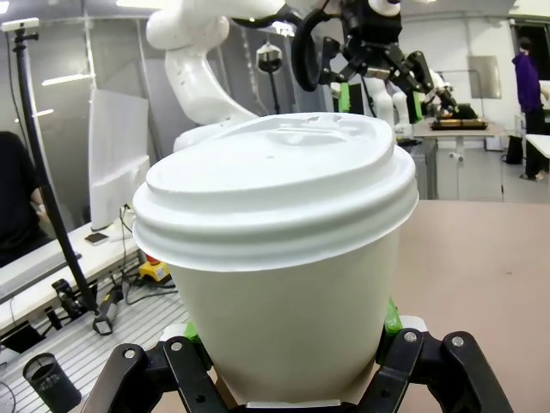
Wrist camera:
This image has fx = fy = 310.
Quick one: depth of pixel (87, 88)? 2.33 meters
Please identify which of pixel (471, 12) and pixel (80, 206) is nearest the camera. pixel (80, 206)
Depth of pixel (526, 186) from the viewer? 2.65 meters
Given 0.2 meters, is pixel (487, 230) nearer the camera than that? no
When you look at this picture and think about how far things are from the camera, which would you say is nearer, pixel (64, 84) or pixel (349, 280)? pixel (349, 280)
